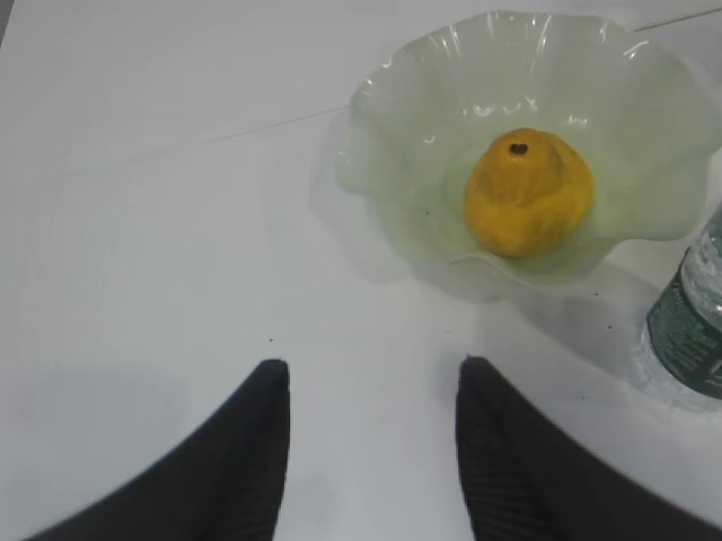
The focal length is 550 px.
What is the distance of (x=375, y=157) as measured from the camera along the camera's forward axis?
14.33 inches

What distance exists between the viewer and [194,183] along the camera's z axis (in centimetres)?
43.2

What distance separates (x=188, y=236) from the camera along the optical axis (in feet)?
1.32

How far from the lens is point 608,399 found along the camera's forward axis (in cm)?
29.2

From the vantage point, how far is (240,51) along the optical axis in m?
0.52

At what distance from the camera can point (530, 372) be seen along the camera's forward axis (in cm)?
30.7

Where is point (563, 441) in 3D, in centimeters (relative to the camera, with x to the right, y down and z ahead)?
(3.1, 2.9, 8.5)

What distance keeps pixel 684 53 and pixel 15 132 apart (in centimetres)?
56.4

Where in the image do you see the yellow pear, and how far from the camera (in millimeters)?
[529, 192], 294 millimeters

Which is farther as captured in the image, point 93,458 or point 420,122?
point 420,122

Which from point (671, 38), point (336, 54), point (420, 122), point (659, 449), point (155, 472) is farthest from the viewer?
point (336, 54)

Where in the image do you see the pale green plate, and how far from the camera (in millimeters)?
(384, 113), 378 millimeters

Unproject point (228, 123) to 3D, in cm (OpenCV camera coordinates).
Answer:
(-11.1, -10.8, 46.5)

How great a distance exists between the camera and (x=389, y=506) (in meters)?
0.28

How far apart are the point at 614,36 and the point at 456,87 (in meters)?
0.10

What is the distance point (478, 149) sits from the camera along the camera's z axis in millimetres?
399

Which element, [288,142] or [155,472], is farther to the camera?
[288,142]

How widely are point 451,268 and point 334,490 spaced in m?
0.15

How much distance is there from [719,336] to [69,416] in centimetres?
34.5
